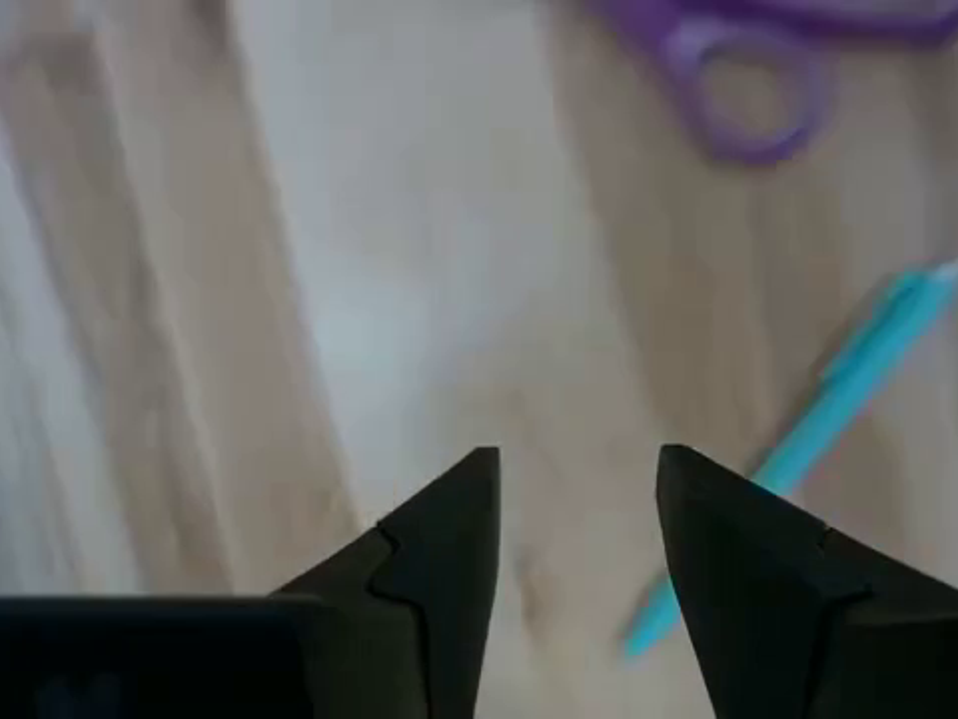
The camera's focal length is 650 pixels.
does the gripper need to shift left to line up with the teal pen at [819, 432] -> no
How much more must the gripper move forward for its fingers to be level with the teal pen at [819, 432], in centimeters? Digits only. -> 6.9
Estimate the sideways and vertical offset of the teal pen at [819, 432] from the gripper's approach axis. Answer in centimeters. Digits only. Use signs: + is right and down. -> 7.3, 2.5
